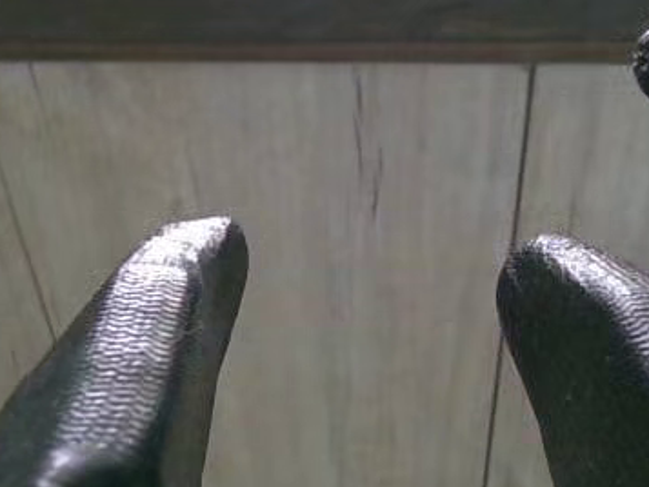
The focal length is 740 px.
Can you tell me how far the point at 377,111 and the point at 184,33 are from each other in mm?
132

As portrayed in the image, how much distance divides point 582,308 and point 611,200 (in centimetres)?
44.7

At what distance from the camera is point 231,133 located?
50.7cm

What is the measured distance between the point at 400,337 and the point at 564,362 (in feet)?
1.680

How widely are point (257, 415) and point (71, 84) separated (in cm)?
33.1

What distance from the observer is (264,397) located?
65.6 centimetres

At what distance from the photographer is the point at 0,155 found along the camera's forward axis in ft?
1.798

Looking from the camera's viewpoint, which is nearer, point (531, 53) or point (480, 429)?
point (531, 53)

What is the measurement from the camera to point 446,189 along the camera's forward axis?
0.507 m

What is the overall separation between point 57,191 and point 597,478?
53.9 centimetres

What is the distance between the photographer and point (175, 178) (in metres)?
0.536

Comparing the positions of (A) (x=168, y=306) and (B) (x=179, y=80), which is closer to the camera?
(A) (x=168, y=306)

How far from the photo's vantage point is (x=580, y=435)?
0.080 m

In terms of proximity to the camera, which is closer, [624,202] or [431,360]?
[624,202]

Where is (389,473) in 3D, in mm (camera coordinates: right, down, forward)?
(60, 207, 694)

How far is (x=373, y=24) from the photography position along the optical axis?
0.434 m

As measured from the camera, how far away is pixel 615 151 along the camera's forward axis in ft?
1.557

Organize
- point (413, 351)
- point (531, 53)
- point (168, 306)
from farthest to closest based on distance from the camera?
point (413, 351)
point (531, 53)
point (168, 306)

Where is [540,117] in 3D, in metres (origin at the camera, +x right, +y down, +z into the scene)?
(0.138, -0.081, 0.468)

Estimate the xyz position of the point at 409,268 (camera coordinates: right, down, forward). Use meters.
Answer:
(0.063, 0.017, 0.551)

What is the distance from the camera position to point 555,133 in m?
0.473

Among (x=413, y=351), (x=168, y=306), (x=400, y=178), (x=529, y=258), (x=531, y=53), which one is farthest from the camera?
(x=413, y=351)

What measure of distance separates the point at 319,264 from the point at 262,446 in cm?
22.4
